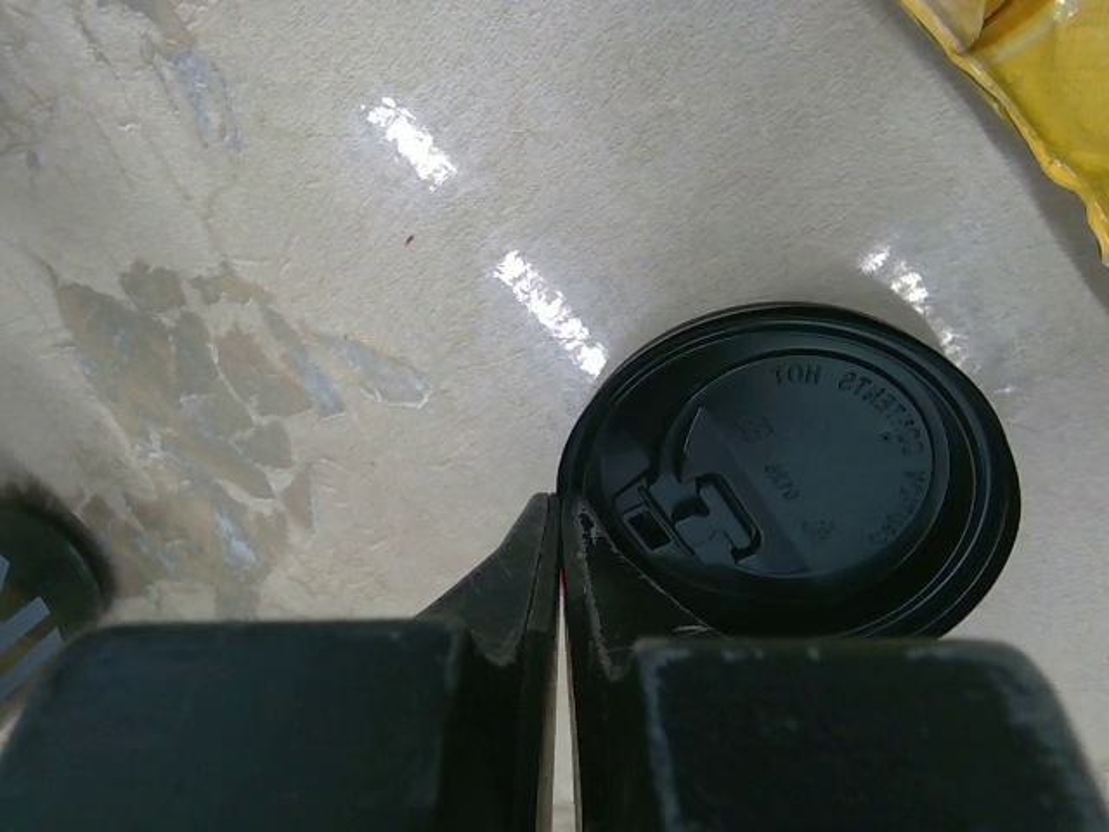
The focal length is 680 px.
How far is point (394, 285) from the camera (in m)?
0.167
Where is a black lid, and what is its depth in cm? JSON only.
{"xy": [787, 460], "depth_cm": 15.0}
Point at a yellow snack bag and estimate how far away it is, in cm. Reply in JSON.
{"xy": [1037, 52], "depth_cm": 10.3}
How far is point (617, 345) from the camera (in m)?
0.159
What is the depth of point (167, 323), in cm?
18.8
